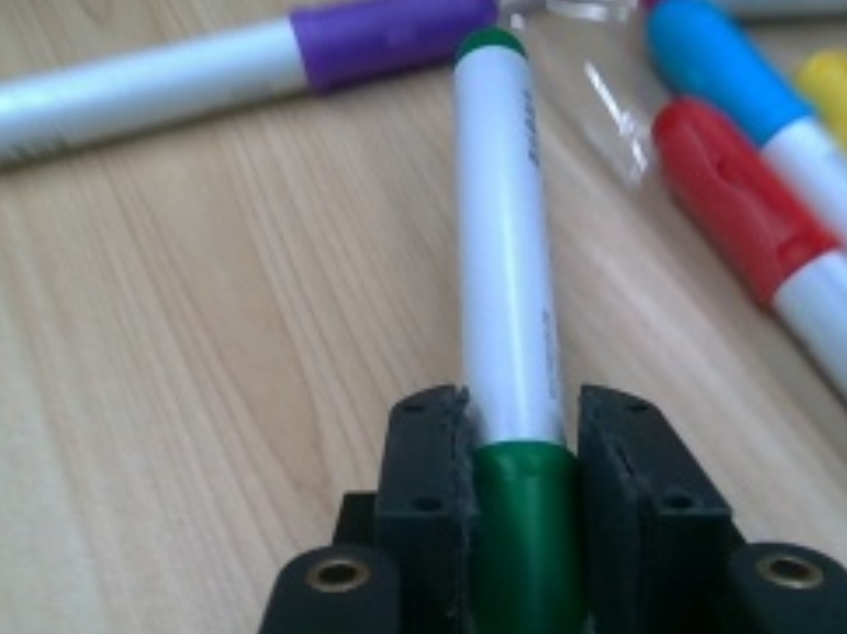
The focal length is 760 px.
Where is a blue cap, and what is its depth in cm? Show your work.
Location: (712, 64)
Opposite edges: (694, 97), (751, 45)
Span in the image = sqrt((751 - 694)^2 + (97 - 45)^2) = 77 px
True span ≈ 1.5 cm
Depth = focal length * true span / span in the image = 760 * 1.5 / 77 = 14.8 cm
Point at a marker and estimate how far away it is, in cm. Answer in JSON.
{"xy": [12, 124], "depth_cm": 15.6}
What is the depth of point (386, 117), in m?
0.173
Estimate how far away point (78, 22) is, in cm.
19.1
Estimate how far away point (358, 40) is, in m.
0.165
